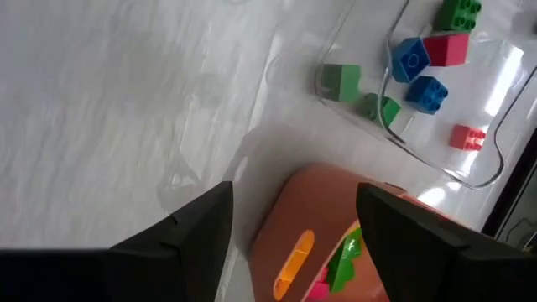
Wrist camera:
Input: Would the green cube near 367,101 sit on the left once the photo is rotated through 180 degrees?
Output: yes
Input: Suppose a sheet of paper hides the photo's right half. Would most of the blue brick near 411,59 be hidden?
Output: yes
